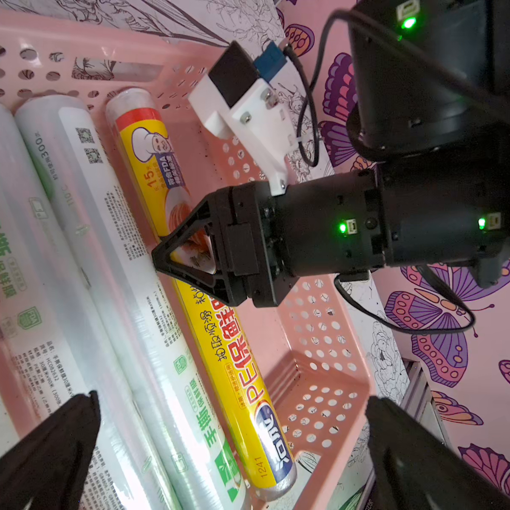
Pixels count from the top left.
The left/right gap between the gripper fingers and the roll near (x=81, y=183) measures 3.8 inches to the left.
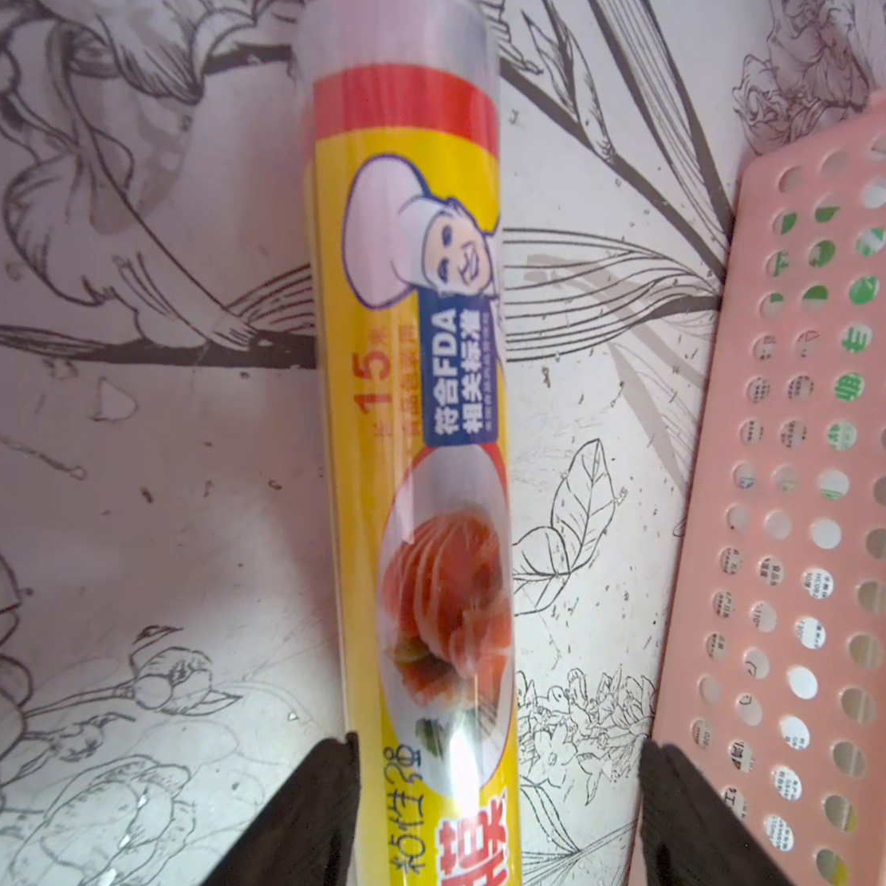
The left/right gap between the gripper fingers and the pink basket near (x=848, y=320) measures 4.4 inches to the right.
